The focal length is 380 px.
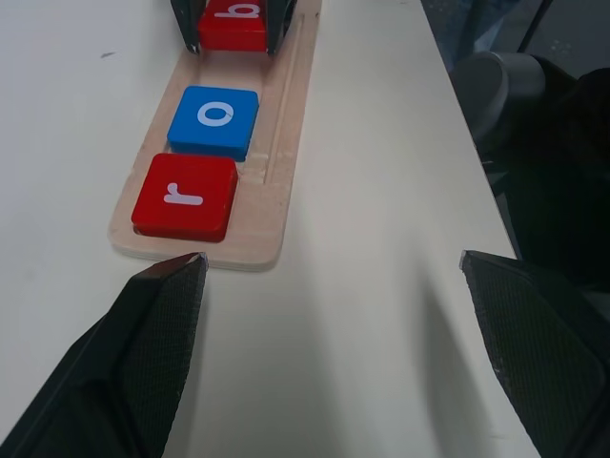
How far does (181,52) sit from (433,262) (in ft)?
0.490

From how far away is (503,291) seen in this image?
84mm

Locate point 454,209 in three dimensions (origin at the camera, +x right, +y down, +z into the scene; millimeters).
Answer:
(57, -8, 145)

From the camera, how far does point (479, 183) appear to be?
0.153m

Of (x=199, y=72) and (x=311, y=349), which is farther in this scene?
(x=199, y=72)

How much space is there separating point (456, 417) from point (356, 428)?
0.098ft

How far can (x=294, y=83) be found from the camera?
17.0 cm

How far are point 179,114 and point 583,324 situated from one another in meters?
0.138

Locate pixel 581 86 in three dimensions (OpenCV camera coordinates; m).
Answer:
(0.193, -0.101, 0.261)

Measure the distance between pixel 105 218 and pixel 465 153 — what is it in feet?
0.479

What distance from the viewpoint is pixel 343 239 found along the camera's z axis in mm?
136

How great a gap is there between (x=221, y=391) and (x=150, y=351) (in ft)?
0.159

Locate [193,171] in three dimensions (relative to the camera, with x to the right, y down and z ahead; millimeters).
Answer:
(-39, -20, 130)

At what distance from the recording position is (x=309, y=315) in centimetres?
12.2

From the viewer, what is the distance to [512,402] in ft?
0.263

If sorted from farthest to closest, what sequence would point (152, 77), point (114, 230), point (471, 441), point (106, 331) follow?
point (152, 77), point (114, 230), point (471, 441), point (106, 331)

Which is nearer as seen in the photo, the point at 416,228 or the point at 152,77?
the point at 416,228

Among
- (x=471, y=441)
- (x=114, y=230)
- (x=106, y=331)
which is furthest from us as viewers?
(x=114, y=230)

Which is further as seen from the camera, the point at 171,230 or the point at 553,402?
the point at 171,230

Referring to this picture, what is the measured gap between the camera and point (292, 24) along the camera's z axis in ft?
0.625

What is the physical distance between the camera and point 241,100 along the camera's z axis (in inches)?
5.76

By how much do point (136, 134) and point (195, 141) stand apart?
3.6cm

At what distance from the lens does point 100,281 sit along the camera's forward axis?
12.4cm
